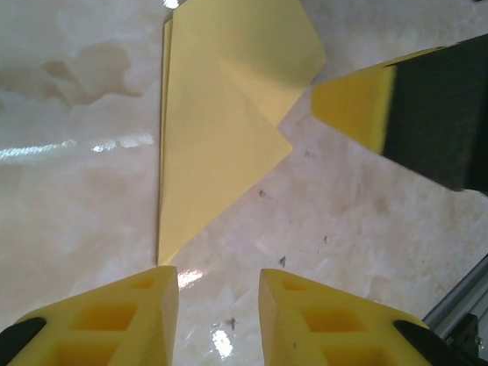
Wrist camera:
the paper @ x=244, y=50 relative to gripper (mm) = 15 to the right / 38 up / 154 forward
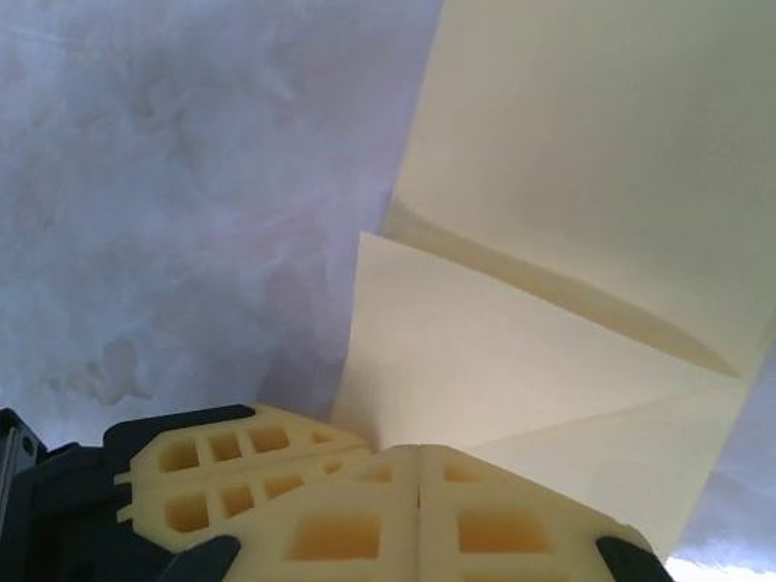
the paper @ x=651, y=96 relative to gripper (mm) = 50 to the right / 50 up / 58 forward
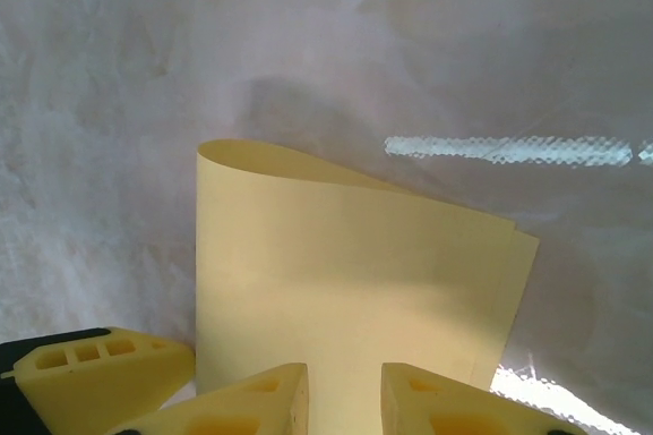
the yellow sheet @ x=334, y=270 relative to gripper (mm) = 3 to the left / 11 up / 27 forward
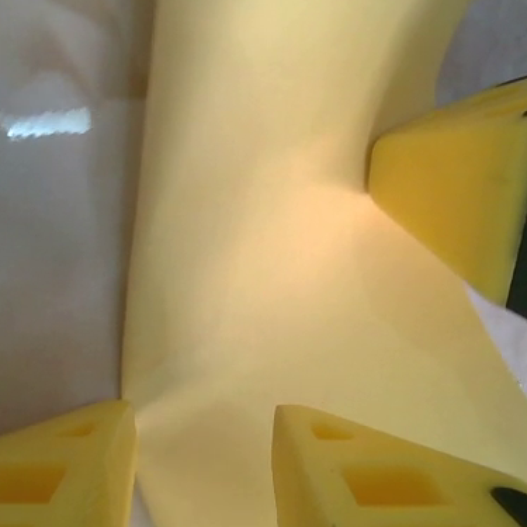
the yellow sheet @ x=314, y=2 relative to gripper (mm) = 21 to the right / 64 up / 45 forward
